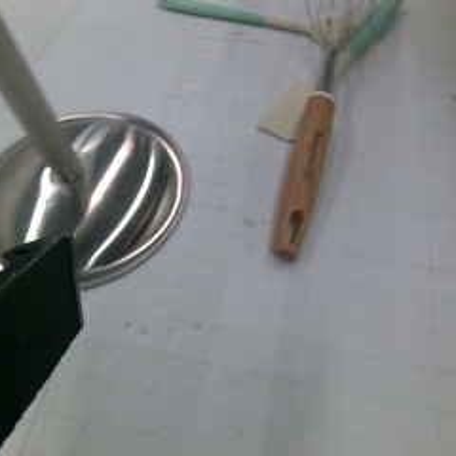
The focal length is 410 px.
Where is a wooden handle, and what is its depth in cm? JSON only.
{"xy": [312, 137], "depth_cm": 26.6}
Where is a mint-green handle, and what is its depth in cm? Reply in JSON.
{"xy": [377, 27], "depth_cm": 35.3}
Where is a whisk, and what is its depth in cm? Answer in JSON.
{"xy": [337, 19], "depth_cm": 36.2}
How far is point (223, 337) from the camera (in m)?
0.225
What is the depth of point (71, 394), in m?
0.211
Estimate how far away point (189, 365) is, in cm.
21.8
